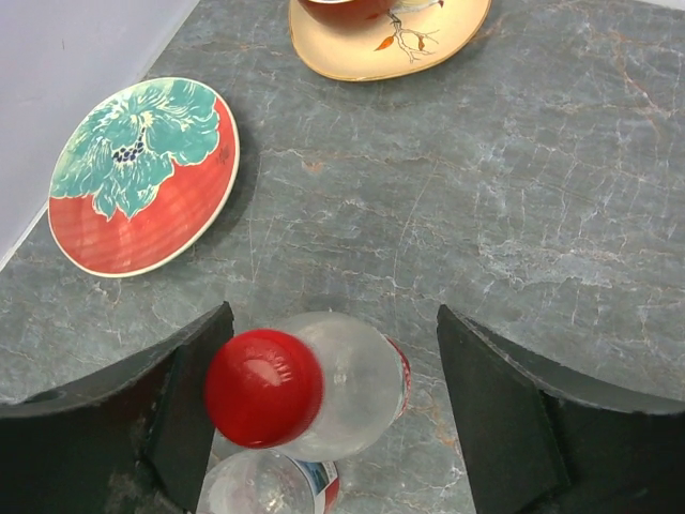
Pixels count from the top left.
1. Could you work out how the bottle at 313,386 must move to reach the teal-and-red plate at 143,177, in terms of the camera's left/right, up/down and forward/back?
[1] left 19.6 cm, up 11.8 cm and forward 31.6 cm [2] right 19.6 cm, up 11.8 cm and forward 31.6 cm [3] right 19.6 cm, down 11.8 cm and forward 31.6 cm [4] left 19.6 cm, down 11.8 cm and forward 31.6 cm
1
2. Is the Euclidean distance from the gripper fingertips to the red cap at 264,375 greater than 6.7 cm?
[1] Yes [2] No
2
